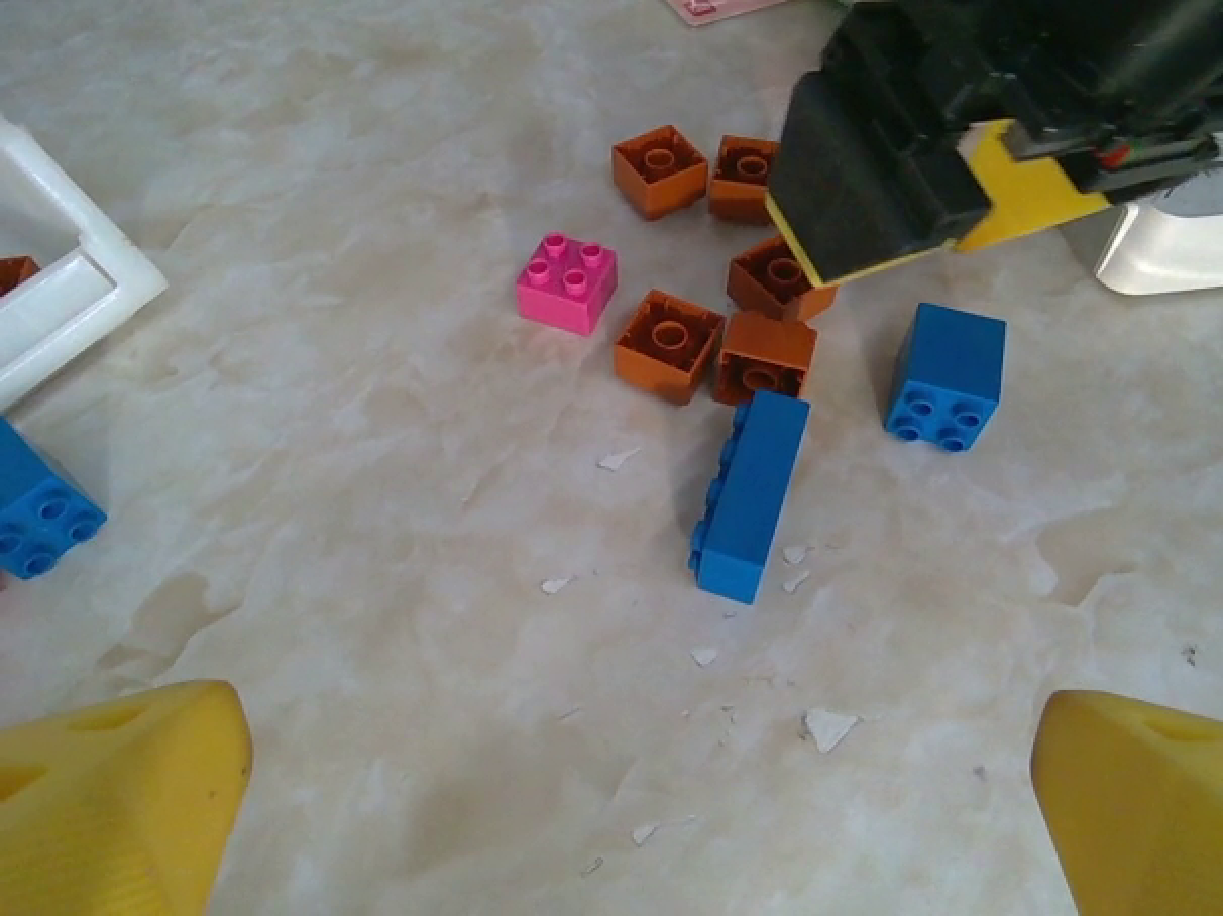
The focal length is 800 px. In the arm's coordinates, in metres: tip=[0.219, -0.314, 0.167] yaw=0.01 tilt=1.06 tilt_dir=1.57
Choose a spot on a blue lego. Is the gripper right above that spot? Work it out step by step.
Blue lego: at (733, 537)
Spot straight below the gripper: (622, 874)
Gap right in the image ≈ 0.032 m
Gap up in the image ≈ 0.087 m
Image right, in the arm's axes = (cos(yaw), sin(yaw)) = (cos(0.01), sin(0.01)) = (1.000, 0.010)
Image up, in the arm's axes = (-sin(yaw), cos(yaw)) = (-0.010, 1.000)
Move = gap right * image right + gap up * image up = 0.032 * (1.000, 0.010) + 0.087 * (-0.010, 1.000) = (0.031, 0.087) m
New position = tip + move = (0.219, -0.314) + (0.031, 0.087) = (0.250, -0.227) m
Distance to move = sqrt(0.031^2 + 0.087^2) = 0.092 m
Lined up (within 0.02 m)? 0.092 >= 0.02, so no
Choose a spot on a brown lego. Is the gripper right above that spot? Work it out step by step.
Brown lego: at (666, 346)
Spot straight below the gripper: (622, 874)
Gap right in the image ≈ 0.013 m
Gap up in the image ≈ 0.169 m
Image right, in the arm's axes = (cos(yaw), sin(yaw)) = (cos(0.01), sin(0.01)) = (1.000, 0.010)
Image up, in the arm's axes = (-sin(yaw), cos(yaw)) = (-0.010, 1.000)
Move = gap right * image right + gap up * image up = 0.013 * (1.000, 0.010) + 0.169 * (-0.010, 1.000) = (0.011, 0.169) m
New position = tip + move = (0.219, -0.314) + (0.011, 0.169) = (0.230, -0.145) m
Distance to move = sqrt(0.011^2 + 0.169^2) = 0.169 m
Lined up (within 0.02 m)? 0.169 >= 0.02, so no
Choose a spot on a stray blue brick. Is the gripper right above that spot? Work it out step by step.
Stray blue brick: at (47, 517)
Spot straight below the gripper: (622, 874)
Gap right in the image ≈ -0.190 m
Gap up in the image ≈ 0.098 m
Image right, in the arm's axes = (cos(yaw), sin(yaw)) = (cos(0.01), sin(0.01)) = (1.000, 0.010)
Image up, in the arm's axes = (-sin(yaw), cos(yaw)) = (-0.010, 1.000)
Move = gap right * image right + gap up * image up = -0.190 * (1.000, 0.010) + 0.098 * (-0.010, 1.000) = (-0.191, 0.096) m
New position = tip + move = (0.219, -0.314) + (-0.191, 0.096) = (0.028, -0.218) m
Distance to move = sqrt((-0.191)^2 + 0.096^2) = 0.214 m
Lined up (within 0.02 m)? 0.214 >= 0.02, so no
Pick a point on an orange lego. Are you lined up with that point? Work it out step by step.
Orange lego: at (763, 352)
Spot straight below the gripper: (622, 874)
Gap right in the image ≈ 0.047 m
Gap up in the image ≈ 0.159 m
Image right, in the arm's axes = (cos(yaw), sin(yaw)) = (cos(0.01), sin(0.01)) = (1.000, 0.010)
Image up, in the arm's axes = (-sin(yaw), cos(yaw)) = (-0.010, 1.000)
Move = gap right * image right + gap up * image up = 0.047 * (1.000, 0.010) + 0.159 * (-0.010, 1.000) = (0.045, 0.159) m
New position = tip + move = (0.219, -0.314) + (0.045, 0.159) = (0.264, -0.155) m
Distance to move = sqrt(0.045^2 + 0.159^2) = 0.165 m
Lined up (within 0.02 m)? 0.165 >= 0.02, so no
